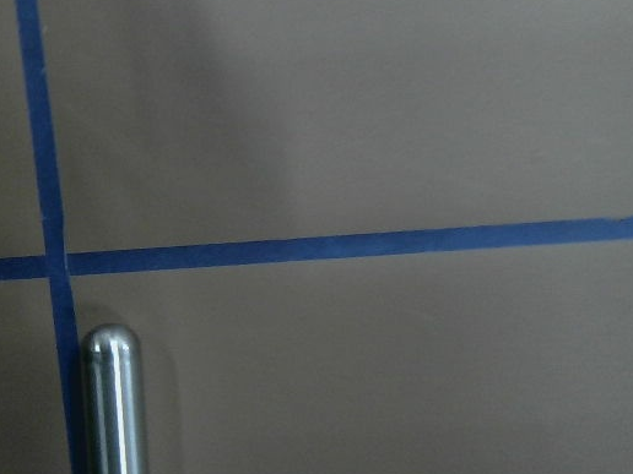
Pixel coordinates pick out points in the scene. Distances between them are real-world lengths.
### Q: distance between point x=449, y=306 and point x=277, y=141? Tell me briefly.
About 10.0 centimetres.

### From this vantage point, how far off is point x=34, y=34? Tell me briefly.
23.1 centimetres or so.

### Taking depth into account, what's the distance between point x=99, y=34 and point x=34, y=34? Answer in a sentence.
That's roughly 2.8 centimetres.

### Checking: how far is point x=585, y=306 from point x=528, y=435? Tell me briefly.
Close to 6.0 centimetres.

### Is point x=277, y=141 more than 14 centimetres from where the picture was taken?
Yes.

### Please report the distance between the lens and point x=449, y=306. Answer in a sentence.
It's 24.3 centimetres away.

